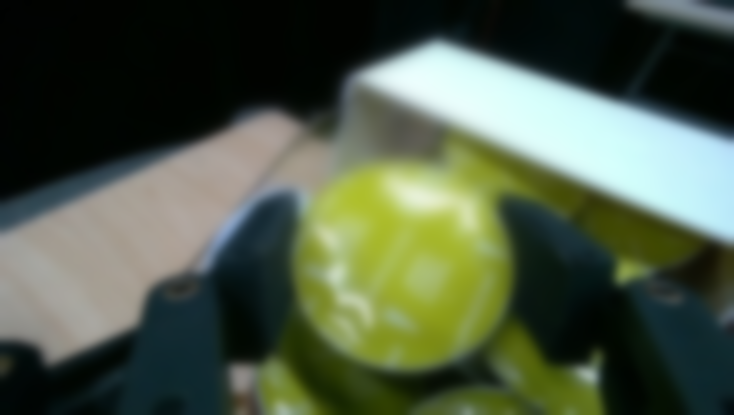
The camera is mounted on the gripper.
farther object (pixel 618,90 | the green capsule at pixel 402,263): pixel 618,90
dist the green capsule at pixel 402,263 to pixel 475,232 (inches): 0.7
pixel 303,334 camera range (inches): 3.3
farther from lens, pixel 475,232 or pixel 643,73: pixel 643,73
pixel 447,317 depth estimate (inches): 3.1
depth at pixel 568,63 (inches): 52.9
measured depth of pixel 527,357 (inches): 2.8
